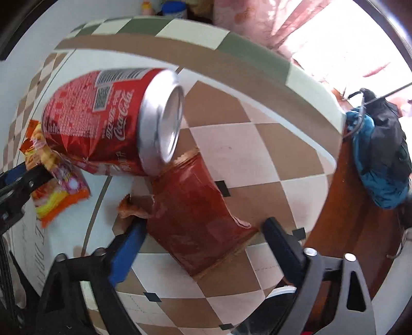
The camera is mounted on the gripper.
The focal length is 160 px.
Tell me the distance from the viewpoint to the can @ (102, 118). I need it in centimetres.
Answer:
around 6.1 centimetres
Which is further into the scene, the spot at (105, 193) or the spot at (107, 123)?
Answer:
the spot at (105, 193)
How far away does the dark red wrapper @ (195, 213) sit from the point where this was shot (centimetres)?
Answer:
around 9.7 centimetres
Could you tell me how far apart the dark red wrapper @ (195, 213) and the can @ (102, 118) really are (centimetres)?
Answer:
around 7.6 centimetres
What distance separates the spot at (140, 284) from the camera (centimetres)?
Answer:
around 10.8 centimetres
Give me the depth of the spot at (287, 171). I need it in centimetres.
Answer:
around 11.2 centimetres
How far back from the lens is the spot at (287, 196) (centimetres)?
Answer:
around 11.1 centimetres
